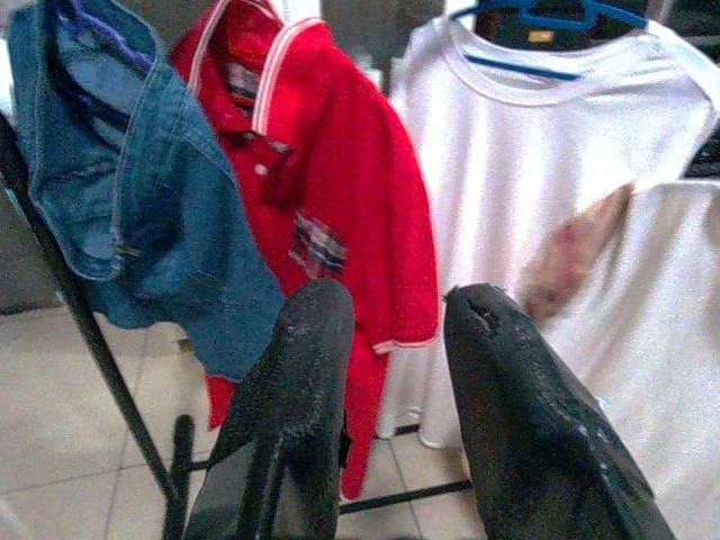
Is the surface at (435, 81) out past 0.41 m from the camera? Format: JSON
Answer:
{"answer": true}
What's the length of the vector from the surface at (593, 324) to the surface at (385, 231) (metres)? Format: JSON
Answer:
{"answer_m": 0.204}
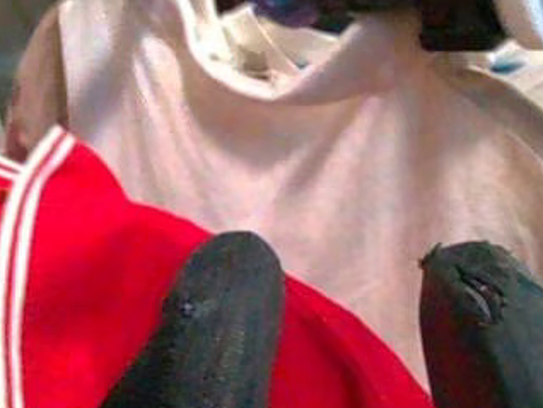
Is the surface at (335, 396) out past 0.5 m from the camera? Format: JSON
Answer:
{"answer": false}
What's the length of the vector from the surface at (516, 156) to the surface at (234, 296) (metres)? Format: JSON
Answer:
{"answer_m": 0.214}
